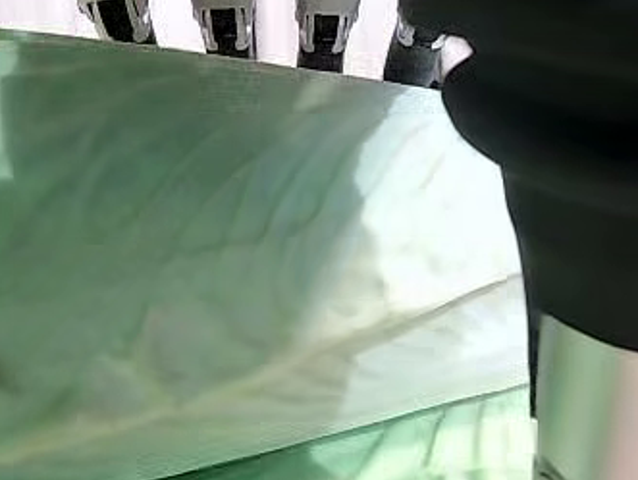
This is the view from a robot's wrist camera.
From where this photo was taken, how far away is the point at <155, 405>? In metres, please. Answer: ~0.127 m.
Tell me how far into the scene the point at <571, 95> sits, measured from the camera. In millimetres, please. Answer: ~63 mm.
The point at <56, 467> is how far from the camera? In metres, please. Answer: ~0.119 m.
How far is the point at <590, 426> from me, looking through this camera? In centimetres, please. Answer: ~8.5 cm.
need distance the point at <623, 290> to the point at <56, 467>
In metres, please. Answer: ~0.108 m.
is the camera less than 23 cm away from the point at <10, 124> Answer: Yes.
